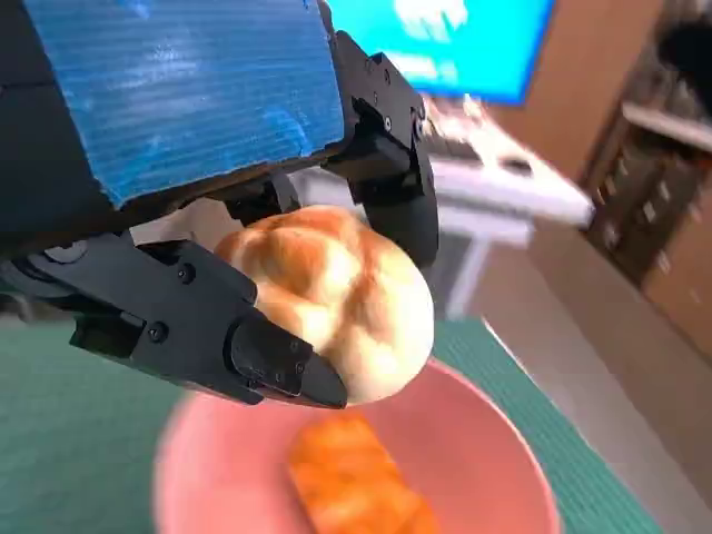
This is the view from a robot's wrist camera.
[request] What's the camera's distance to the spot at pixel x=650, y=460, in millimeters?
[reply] 1457 millimeters
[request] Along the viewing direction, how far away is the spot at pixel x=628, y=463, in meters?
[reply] 1.426 meters
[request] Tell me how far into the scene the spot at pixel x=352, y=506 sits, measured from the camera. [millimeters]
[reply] 257 millimeters
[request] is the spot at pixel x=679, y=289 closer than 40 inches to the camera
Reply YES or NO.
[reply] NO
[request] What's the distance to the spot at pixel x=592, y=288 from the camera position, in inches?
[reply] 100.5 inches
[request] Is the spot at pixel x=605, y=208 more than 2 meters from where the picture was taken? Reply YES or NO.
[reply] YES
